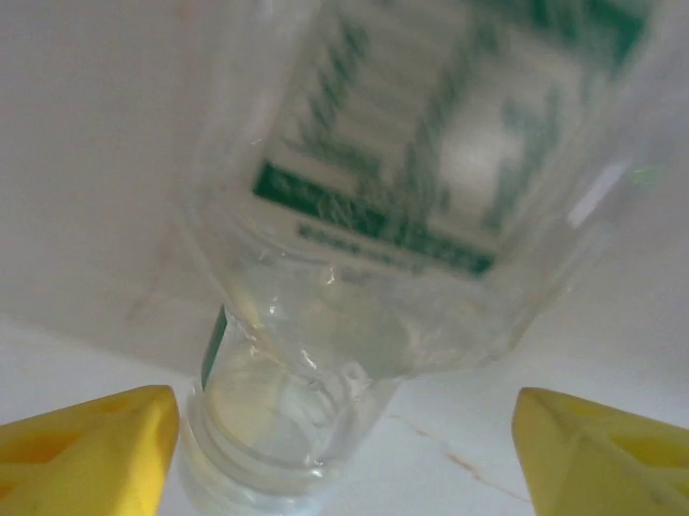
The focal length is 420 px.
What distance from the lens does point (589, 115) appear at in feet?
0.319

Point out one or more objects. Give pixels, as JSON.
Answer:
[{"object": "clear green-labelled bottle", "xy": [431, 161]}]

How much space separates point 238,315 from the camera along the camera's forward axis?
0.116 metres

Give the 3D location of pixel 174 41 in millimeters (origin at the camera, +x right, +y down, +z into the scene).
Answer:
(-39, -50, 97)

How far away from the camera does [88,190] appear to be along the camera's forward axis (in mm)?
109

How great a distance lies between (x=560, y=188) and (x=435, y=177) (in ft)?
0.100

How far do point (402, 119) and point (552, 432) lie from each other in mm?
74

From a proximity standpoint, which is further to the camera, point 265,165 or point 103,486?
point 265,165

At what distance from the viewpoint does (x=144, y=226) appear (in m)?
0.111

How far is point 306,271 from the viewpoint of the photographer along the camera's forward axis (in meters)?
0.111

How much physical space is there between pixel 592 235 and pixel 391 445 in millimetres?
83

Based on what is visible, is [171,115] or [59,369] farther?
[59,369]

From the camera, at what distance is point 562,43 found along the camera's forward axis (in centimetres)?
9.3

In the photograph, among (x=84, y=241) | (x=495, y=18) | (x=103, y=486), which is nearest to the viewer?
(x=103, y=486)

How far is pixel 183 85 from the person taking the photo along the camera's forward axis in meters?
0.100

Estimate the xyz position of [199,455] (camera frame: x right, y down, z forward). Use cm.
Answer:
(-4.4, 6.1, 13.0)

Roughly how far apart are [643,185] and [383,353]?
77 millimetres

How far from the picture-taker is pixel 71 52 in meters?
0.099
